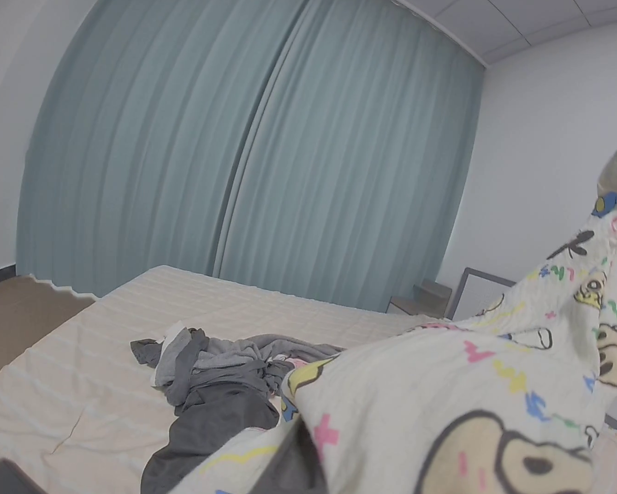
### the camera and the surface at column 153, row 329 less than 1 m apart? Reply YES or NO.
YES.

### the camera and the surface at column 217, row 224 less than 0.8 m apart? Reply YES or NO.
NO.

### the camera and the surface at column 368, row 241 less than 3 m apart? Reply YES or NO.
YES.

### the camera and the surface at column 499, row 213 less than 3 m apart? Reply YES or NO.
YES.

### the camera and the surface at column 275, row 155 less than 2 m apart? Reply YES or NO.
YES.

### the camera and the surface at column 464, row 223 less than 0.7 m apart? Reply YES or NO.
NO.

